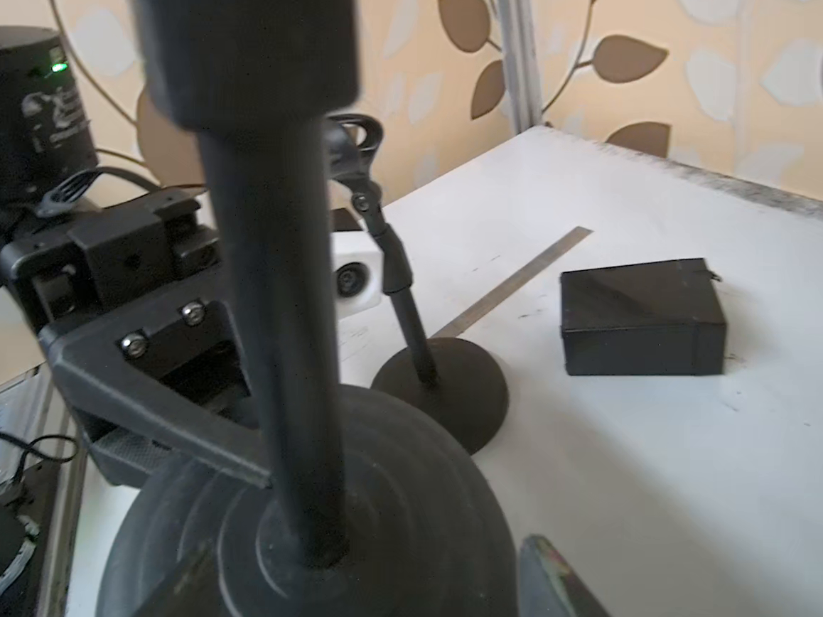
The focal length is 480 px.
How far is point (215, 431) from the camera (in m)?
0.136
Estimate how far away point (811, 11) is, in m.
0.386
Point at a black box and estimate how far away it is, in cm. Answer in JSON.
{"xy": [642, 316], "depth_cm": 33.4}
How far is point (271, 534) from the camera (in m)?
0.116
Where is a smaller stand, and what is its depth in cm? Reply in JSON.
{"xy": [449, 396], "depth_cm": 37.6}
